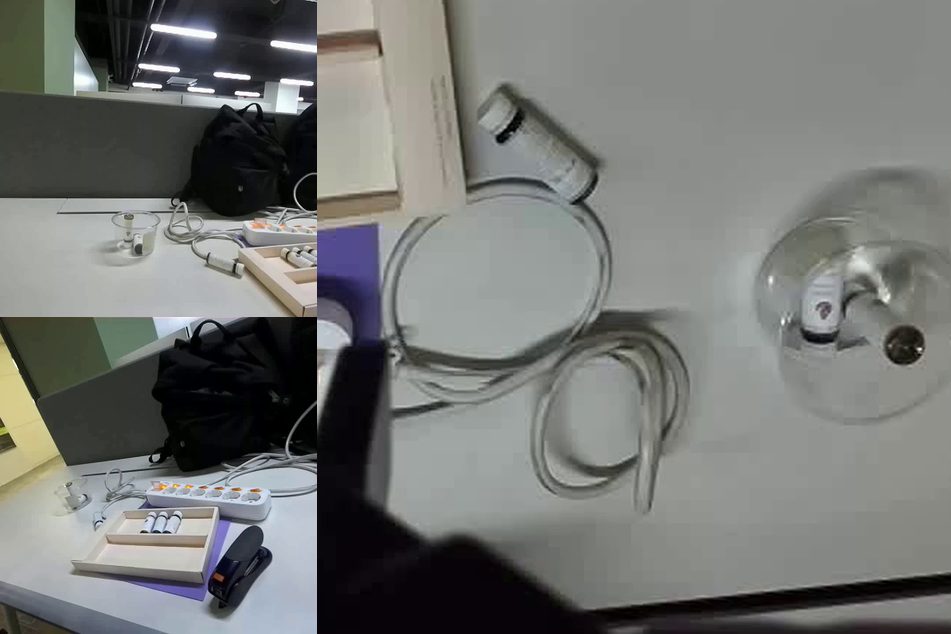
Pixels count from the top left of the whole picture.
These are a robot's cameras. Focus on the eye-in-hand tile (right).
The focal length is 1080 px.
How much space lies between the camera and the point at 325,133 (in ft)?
1.949

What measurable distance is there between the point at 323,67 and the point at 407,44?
2.18 inches

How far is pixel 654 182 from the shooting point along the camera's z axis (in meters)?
0.663

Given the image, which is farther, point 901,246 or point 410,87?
point 901,246

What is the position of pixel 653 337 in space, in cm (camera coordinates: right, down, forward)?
(1.1, 1.3, 70.2)

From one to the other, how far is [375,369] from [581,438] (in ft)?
1.905

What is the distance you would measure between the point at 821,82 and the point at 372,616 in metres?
0.613

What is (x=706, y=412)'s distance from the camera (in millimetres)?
740

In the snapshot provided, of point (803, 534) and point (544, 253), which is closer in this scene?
point (544, 253)

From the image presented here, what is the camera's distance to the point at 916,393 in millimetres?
748

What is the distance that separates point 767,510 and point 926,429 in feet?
0.404

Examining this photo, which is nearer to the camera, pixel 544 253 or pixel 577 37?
pixel 577 37

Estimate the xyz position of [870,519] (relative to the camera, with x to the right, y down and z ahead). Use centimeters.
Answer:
(16.5, 14.4, 81.2)

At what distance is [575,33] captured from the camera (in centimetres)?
61.4

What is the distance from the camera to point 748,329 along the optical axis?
2.367 feet

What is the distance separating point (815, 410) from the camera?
0.747 metres

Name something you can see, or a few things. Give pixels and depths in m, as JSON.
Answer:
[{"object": "lone bottle", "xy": [540, 148], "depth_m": 0.622}]

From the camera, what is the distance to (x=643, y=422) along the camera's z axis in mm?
721
